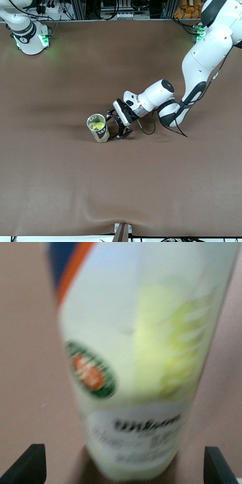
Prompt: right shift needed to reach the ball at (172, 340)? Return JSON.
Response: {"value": true}

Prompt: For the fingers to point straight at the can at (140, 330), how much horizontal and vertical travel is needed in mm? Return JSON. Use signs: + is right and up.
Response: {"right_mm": 10, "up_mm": 79}

